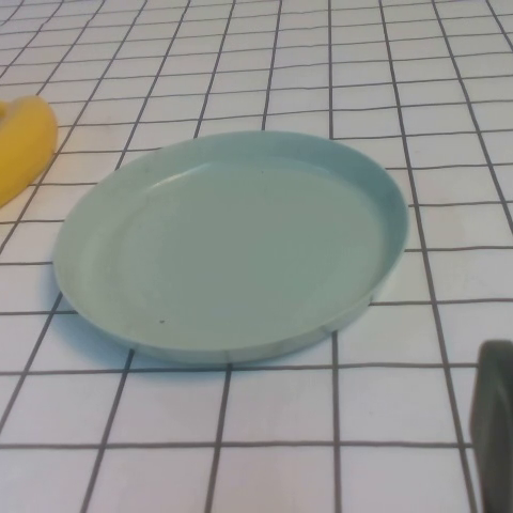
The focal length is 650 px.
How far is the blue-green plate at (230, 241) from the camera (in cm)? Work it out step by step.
Actual size: about 18.7 cm
Edge pixels: (54, 273), (407, 223)
Size in the image = sqrt((407 - 54)^2 + (273 - 223)^2) = 357 px
Depth = focal length * actual size / size in the image = 650 * 18.7 / 357 = 34.0 cm
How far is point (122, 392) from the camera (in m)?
0.30
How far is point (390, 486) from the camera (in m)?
0.25
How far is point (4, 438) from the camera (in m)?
0.28
